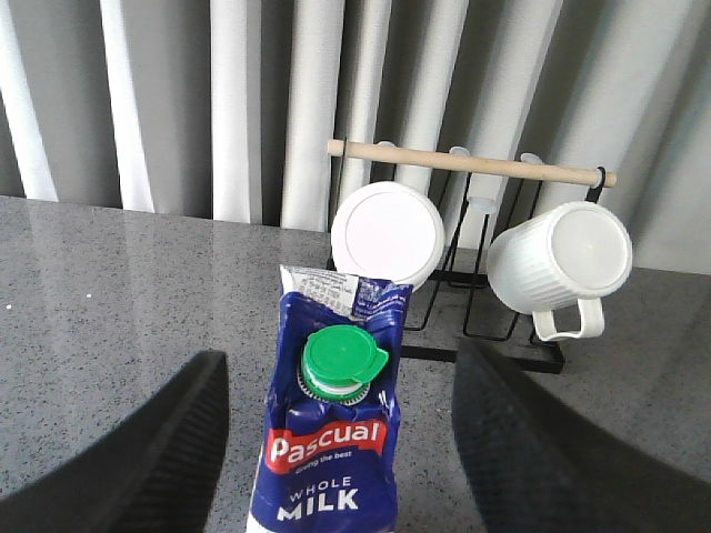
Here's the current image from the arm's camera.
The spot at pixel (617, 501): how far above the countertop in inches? About 11.7 inches
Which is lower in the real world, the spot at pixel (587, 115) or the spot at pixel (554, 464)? The spot at pixel (587, 115)
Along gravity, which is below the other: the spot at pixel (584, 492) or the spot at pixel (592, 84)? The spot at pixel (592, 84)
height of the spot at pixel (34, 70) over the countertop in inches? About 6.1 inches
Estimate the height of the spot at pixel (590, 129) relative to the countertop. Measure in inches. About 6.7 inches
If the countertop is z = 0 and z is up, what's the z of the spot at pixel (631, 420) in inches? About 0.0 inches
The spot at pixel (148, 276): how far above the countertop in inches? About 0.0 inches
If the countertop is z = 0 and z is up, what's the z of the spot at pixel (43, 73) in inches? About 6.0 inches
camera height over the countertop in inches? About 13.9 inches
